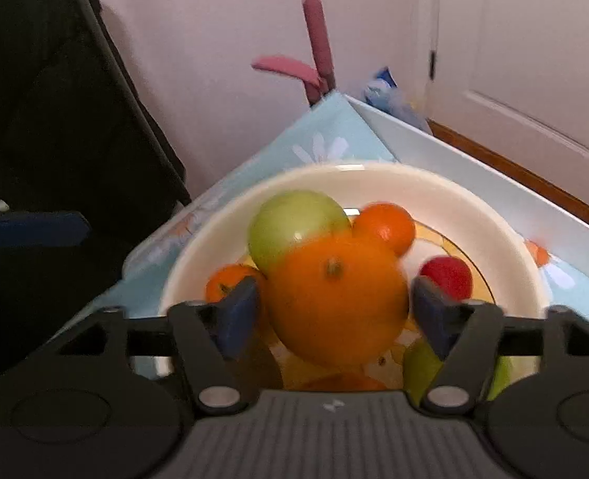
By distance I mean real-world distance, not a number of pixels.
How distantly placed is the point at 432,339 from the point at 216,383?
6.5 centimetres

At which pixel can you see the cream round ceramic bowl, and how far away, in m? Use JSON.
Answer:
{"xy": [483, 205], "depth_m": 0.203}

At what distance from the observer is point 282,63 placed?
1.457 ft

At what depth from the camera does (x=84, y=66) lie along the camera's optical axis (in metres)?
0.386

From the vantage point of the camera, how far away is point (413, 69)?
1.204m

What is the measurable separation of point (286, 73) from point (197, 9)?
1.013 ft

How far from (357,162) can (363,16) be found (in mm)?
859

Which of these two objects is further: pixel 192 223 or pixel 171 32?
pixel 171 32

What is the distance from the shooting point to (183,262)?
0.701 ft

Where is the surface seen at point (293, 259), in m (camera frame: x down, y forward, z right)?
(0.007, 0.129, 0.000)

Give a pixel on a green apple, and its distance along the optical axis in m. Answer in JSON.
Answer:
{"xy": [290, 226], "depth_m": 0.193}

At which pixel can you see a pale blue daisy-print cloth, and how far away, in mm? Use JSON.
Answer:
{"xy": [327, 131], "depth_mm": 253}

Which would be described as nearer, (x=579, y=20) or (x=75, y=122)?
(x=75, y=122)

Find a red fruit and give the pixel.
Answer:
(447, 278)

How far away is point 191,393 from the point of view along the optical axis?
0.063 m

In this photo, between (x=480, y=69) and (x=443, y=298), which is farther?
(x=480, y=69)

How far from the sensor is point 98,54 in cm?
38.4

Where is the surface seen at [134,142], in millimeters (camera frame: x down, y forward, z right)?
(-123, 481, -216)

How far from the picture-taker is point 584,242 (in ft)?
0.606

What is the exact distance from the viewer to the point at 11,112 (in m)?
0.327

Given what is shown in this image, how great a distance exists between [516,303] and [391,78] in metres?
1.108
